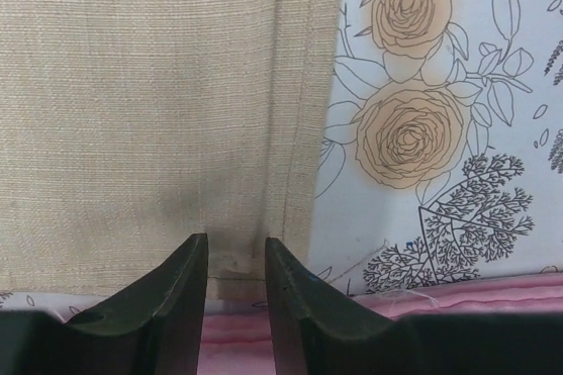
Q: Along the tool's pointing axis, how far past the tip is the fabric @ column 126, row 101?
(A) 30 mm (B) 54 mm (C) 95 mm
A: A
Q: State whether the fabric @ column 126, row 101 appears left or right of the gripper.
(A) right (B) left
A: B
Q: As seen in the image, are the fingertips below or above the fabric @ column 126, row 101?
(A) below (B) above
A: A
